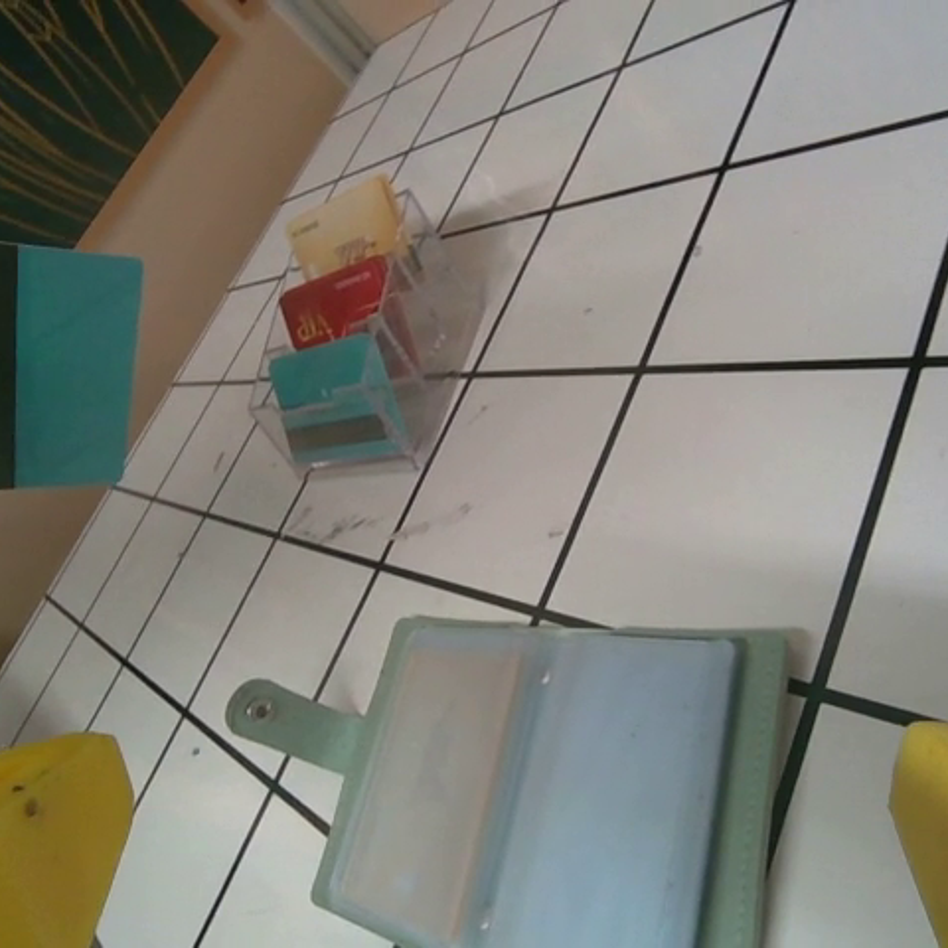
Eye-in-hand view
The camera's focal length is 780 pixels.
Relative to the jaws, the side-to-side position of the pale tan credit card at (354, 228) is 72 millimetres left.
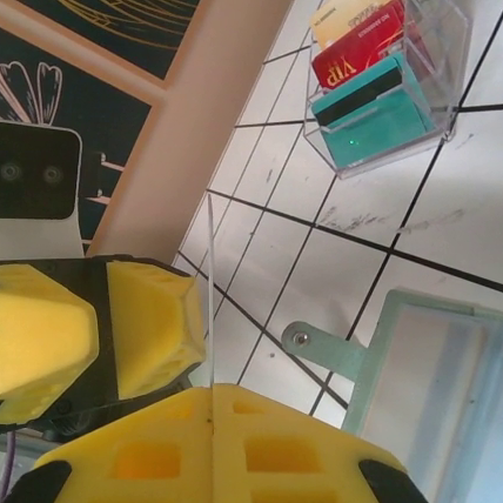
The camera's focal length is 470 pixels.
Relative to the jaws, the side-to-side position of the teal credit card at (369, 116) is 115 millimetres right.
